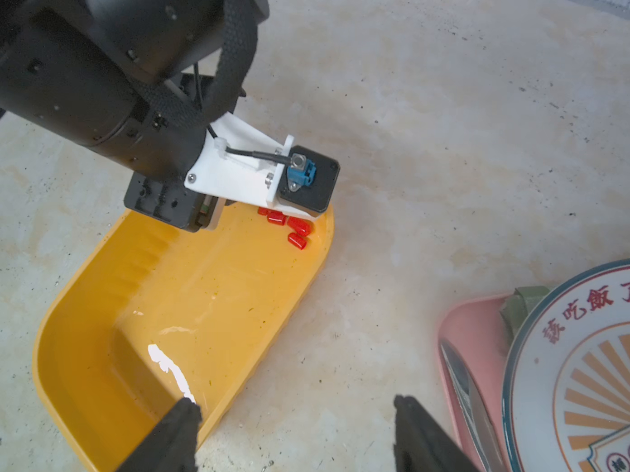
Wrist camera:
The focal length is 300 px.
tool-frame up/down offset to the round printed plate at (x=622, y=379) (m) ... down 0.083
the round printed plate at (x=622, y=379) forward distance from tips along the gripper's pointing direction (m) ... 0.076
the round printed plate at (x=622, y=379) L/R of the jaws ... right
